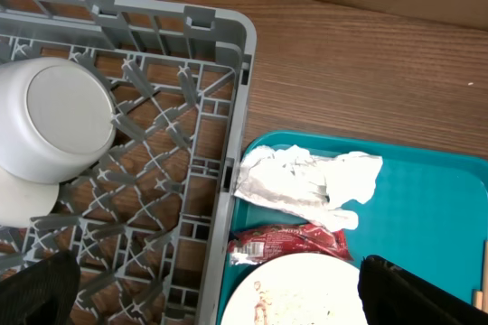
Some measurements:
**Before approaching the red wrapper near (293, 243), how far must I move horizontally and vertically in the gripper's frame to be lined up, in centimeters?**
7.8 cm to the right; 14.4 cm down

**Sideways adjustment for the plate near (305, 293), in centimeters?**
9.2 cm to the right

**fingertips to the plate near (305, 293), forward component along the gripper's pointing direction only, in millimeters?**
150 mm

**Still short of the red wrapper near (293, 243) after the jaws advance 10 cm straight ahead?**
yep

